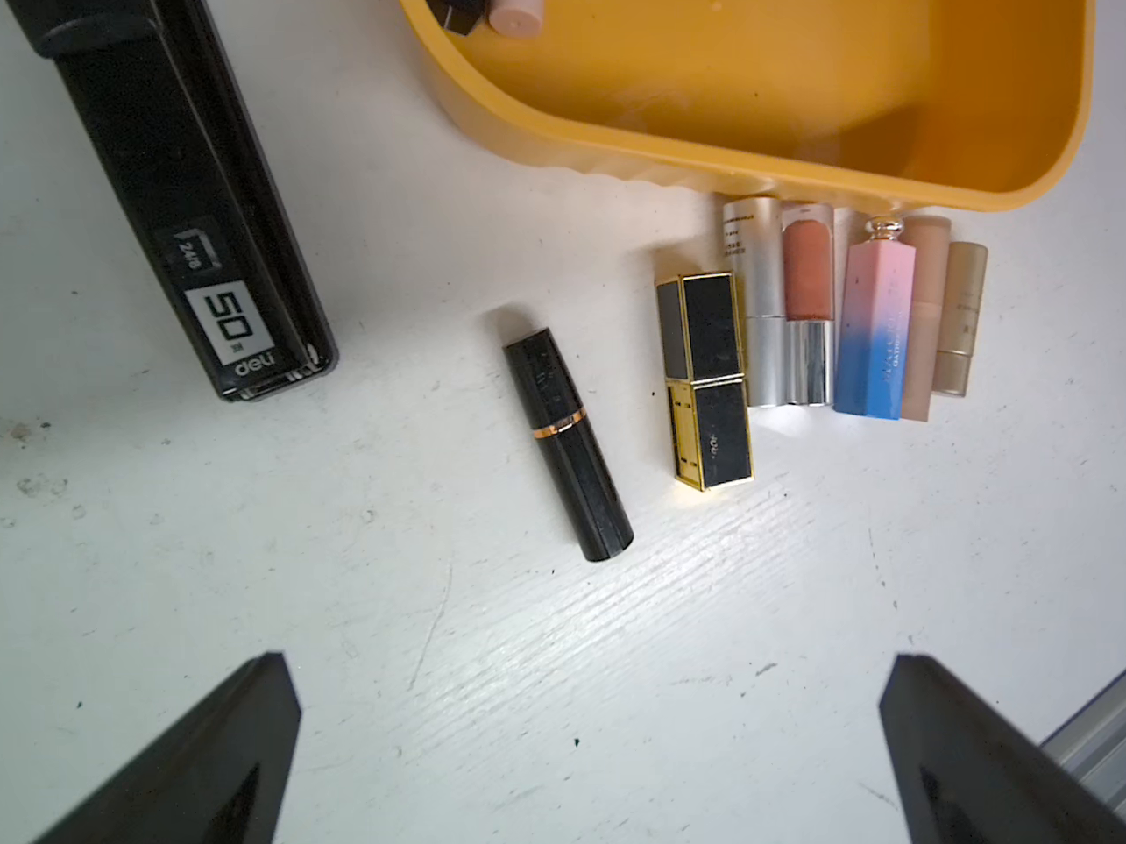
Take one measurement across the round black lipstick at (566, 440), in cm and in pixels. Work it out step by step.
Actual size ≈ 7.9 cm
Endpoints: (525, 336), (612, 556)
Size in pixels = √((612 − 525)² + (556 − 336)²) = 237 px
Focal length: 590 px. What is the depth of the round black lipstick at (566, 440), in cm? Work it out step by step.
Depth = focal length × actual size ÷ size in pixels = 590 × 7.9 ÷ 237 = 19.7 cm
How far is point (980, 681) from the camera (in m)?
0.29
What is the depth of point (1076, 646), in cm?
30.9
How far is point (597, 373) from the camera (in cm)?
22.5
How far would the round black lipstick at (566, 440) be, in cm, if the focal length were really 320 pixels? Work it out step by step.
Depth = focal length × actual size ÷ size in pixels = 320 × 7.9 ÷ 237 = 10.7 cm
